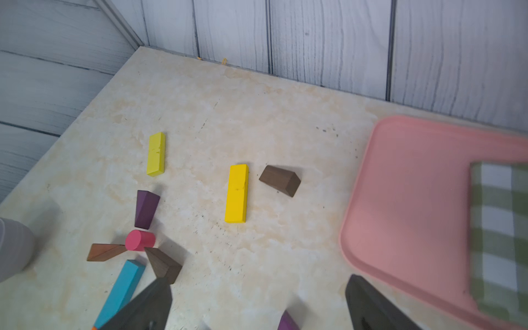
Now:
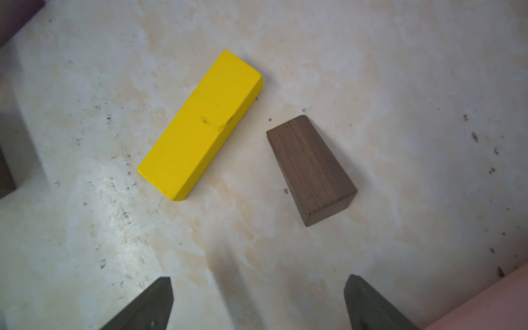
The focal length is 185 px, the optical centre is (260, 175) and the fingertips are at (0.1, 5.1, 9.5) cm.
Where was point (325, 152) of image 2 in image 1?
[280, 169]
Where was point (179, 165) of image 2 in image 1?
[238, 208]
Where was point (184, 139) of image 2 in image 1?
[234, 199]
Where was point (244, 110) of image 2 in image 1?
[247, 177]
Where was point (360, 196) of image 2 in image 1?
[303, 174]
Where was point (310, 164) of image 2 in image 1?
[277, 176]
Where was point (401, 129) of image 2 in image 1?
[300, 145]
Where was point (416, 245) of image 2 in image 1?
[332, 174]
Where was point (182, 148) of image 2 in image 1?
[235, 202]
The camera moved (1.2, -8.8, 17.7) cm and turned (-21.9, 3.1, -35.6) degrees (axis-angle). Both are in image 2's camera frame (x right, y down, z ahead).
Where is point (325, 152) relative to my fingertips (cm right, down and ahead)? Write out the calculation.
Same point in image 1: (280, 169)
Lens distortion: small
With the camera's turn undone = (280, 169) rotated by (21.9, -3.1, 35.6) degrees = (294, 110)
Disparity in y = 110 − 152 = -42 px
Pixels from centre = 110 − 175 = -65 px
Depth = (focal length × move down − pixels from centre × move ahead) ÷ disparity = (185 × (-8.8) − (-65) × 17.7) ÷ (-42) = (-1628 − (-1150.5)) ÷ (-42) = -477.5 ÷ (-42) = 11.4 cm
Right of the camera = (x − centre x) × depth ÷ focal length = (325 − 260) × 11.4 ÷ 185 = 4.0 cm
Down from the camera = (y − centre y) × depth ÷ focal length = (152 − 175) × 11.4 ÷ 185 = -1.4 cm
Offset = (right, down, depth) − fingertips = (4.0, -1.4, 11.4) − (0.1, 5.1, 9.5) = (3.9, -6.5, 1.9) cm
Between the fingers? no
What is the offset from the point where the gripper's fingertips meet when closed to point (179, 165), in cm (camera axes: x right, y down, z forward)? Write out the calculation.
Same point in image 1: (238, 208)
Lens distortion: small
With the camera's turn undone = (238, 208) rotated by (21.9, -3.1, 35.6) degrees = (234, 118)
Disparity in x = 234 − 179 = 55 px
Pixels from centre = 234 − 260 = -26 px
Depth = (focal length × move right − pixels from centre × move ahead) ÷ disparity = (185 × 1.2 − (-26) × 17.7) ÷ 55 = (222 − (-460.2)) ÷ 55 = 682.2 ÷ 55 = 12.4 cm
Right of the camera = (x − centre x) × depth ÷ focal length = (179 − 260) × 12.4 ÷ 185 = -5.4 cm
Down from the camera = (y − centre y) × depth ÷ focal length = (165 − 175) × 12.4 ÷ 185 = -0.7 cm
Offset = (right, down, depth) − fingertips = (-5.4, -0.7, 12.4) − (0.1, 5.1, 9.5) = (-5.5, -5.8, 2.9) cm
Between the fingers? no
